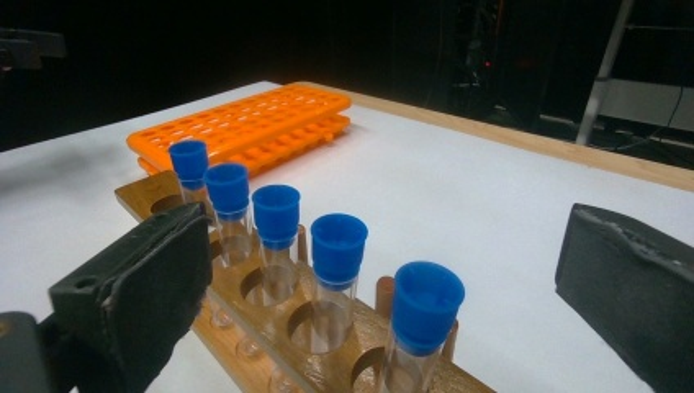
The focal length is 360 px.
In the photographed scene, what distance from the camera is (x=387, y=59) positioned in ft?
5.366

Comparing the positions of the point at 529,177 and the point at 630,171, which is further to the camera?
the point at 630,171

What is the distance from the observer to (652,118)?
53.77 inches

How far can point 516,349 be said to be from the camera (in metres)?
0.204

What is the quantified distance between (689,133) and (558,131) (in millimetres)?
524

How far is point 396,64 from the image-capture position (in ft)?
5.325

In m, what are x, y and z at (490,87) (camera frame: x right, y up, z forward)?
(0.822, 0.619, 2.024)

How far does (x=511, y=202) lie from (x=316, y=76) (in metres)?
1.512

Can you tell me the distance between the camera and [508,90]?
6.366 feet

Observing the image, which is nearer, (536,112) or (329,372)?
(329,372)

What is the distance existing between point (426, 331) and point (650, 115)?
1.760 meters

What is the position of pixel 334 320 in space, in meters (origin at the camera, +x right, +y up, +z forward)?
(-0.004, -0.039, 0.112)

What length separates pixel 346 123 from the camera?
46.5cm

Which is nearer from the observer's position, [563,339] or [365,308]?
[365,308]

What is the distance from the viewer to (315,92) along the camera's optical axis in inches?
19.29

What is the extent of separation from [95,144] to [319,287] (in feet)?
1.742

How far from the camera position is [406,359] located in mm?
92

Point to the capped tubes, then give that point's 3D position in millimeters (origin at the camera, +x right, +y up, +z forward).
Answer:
[339, 246], at (-2, -14, 97)
